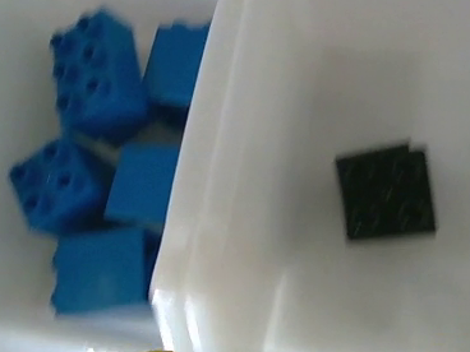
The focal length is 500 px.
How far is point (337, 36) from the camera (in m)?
0.232
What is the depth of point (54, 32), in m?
0.232
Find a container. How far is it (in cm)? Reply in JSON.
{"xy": [469, 29], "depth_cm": 21.4}
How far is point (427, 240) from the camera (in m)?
0.209
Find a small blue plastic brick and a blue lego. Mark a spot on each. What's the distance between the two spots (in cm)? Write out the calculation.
Small blue plastic brick: at (60, 185), depth ~ 20.6 cm
Blue lego: at (104, 265), depth ~ 19.9 cm
Offset in the image plane ~ 3.8 cm
Depth offset = 20.6 - 19.9 = 0.7 cm
Distance = sqrt(offset in the image plane**2 + depth offset**2) = sqrt(3.8**2 + 0.7**2) = 3.9 cm
